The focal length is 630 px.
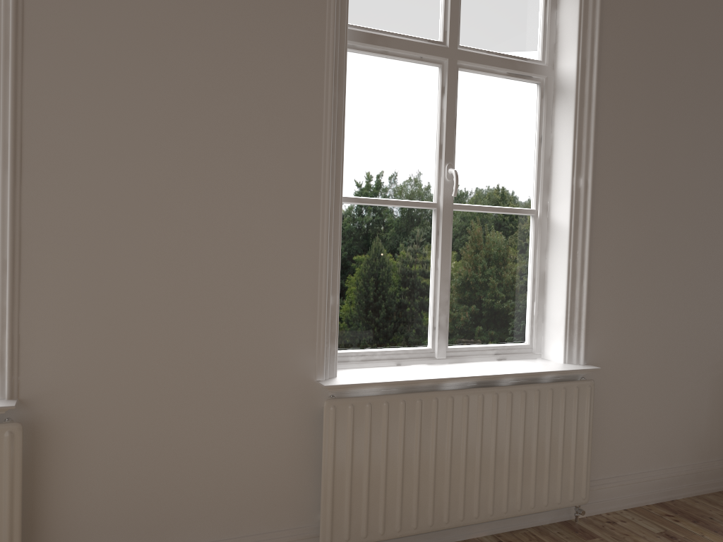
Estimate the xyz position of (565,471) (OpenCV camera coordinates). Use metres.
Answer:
(0.85, 0.83, 2.60)

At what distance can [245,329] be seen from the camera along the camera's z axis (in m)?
2.10

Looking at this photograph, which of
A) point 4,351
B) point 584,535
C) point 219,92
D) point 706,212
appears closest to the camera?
point 4,351

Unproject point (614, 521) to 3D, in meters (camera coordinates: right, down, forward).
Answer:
(1.09, 1.08, 2.69)

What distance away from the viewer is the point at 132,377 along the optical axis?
196 cm

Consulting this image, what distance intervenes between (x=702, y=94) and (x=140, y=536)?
9.82 ft

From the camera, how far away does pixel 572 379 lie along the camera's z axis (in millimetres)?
2647

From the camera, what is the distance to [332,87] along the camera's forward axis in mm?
2170

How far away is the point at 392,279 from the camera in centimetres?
255

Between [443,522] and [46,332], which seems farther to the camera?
[443,522]

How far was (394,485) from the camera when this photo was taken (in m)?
2.27

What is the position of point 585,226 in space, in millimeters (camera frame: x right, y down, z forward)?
(962, -189, 2688)

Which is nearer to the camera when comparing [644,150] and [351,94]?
[351,94]

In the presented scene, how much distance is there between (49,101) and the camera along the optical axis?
6.00 ft

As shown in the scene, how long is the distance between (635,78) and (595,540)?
196 cm

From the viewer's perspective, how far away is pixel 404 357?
2.56m

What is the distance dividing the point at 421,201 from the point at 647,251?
110 centimetres

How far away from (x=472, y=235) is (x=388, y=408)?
0.88 meters

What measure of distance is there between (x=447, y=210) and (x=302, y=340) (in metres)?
0.86

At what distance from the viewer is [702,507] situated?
287cm

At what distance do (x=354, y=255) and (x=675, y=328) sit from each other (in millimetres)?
1599

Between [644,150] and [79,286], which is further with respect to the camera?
[644,150]

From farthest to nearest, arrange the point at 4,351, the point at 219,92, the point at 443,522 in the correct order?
the point at 443,522, the point at 219,92, the point at 4,351
